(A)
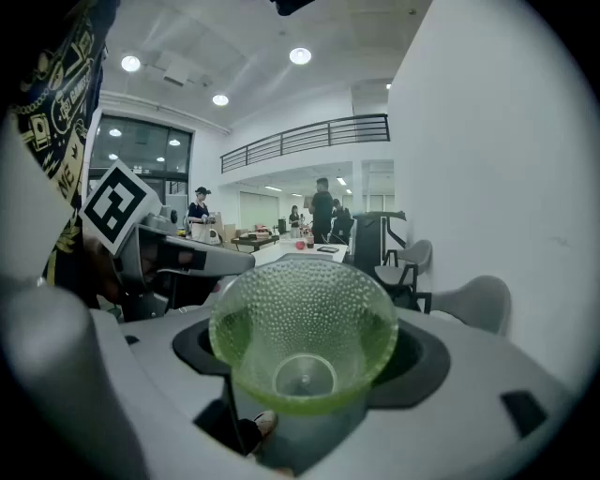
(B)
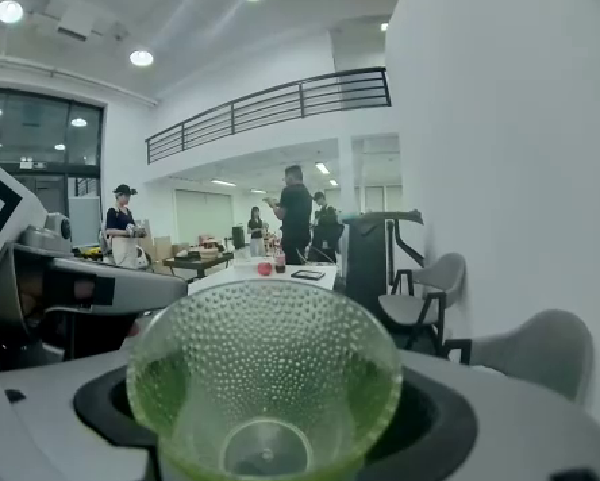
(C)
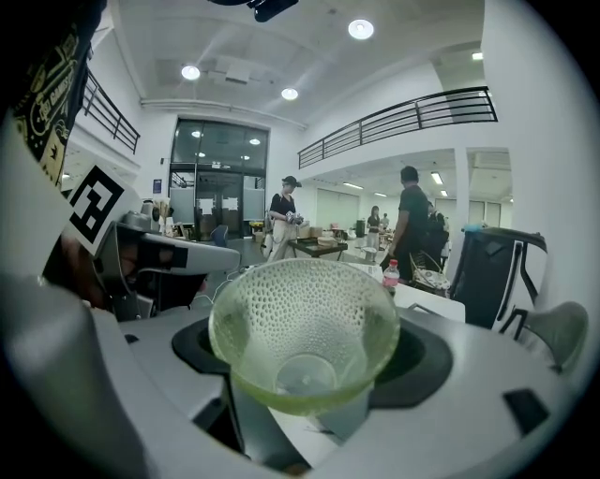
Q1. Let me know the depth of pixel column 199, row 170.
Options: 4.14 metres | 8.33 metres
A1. 4.14 metres

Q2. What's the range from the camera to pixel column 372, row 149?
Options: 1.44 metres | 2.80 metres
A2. 2.80 metres

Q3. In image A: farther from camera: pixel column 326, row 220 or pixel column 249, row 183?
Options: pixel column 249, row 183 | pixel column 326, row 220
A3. pixel column 249, row 183

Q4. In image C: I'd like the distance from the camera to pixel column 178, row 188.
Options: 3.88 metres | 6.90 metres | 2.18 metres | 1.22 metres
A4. 3.88 metres

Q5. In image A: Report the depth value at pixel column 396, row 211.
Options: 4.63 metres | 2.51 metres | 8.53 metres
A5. 2.51 metres

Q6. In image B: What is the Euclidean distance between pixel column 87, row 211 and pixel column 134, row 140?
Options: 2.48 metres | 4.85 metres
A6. 2.48 metres

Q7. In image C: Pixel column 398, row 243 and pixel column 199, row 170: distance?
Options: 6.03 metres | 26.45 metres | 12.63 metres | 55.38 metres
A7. 6.03 metres

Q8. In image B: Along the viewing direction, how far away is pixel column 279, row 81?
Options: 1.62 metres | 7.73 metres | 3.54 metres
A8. 3.54 metres

